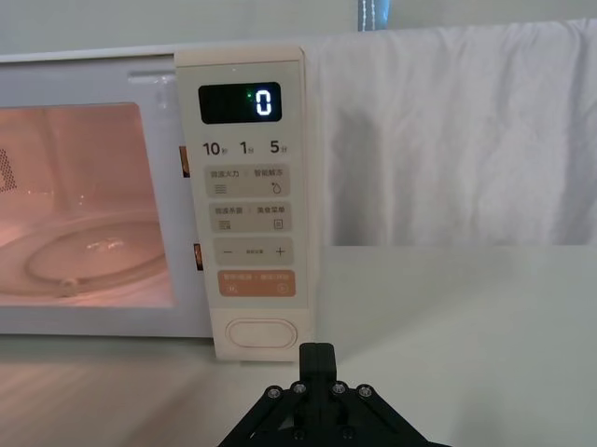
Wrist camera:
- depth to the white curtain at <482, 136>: 55.9 cm
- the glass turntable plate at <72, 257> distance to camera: 43.2 cm
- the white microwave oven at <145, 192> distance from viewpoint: 59.7 cm
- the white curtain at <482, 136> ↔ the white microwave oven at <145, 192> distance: 54.0 cm
